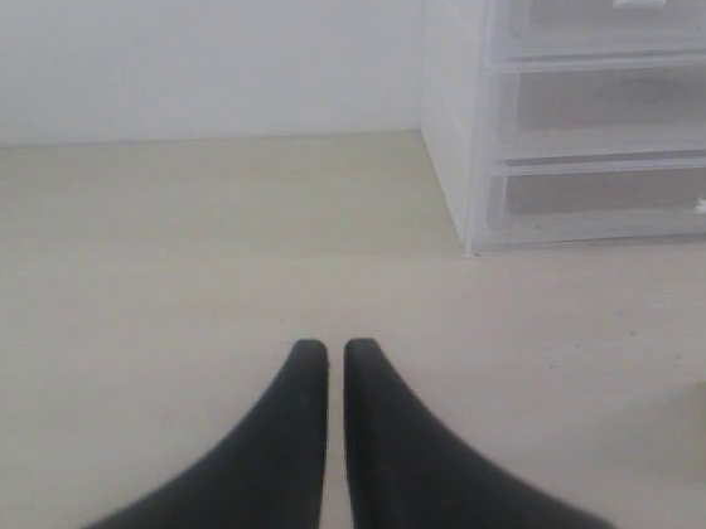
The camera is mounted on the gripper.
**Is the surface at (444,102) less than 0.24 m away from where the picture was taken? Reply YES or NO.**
NO

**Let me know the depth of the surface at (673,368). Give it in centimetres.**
approximately 37.6 cm

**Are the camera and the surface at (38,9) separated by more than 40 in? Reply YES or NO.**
NO

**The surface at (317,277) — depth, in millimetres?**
approximately 455 mm

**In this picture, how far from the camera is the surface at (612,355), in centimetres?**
approximately 38.5 cm

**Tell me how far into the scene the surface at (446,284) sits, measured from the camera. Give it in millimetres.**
approximately 447 mm

